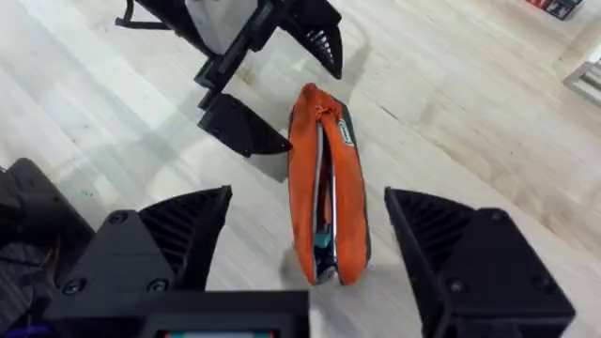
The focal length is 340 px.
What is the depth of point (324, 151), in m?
0.368
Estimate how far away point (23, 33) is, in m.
0.556
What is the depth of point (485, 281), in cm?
10.9
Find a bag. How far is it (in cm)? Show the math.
Location: (326, 187)
Edges: (316, 88), (335, 272)
Size in the image = √((335 − 316)² + (272 − 88)²) = 185 px
True size ≈ 20.5 cm
Distance = focal length × true size / size in the image = 340 × 20.5 / 185 = 37.7 cm
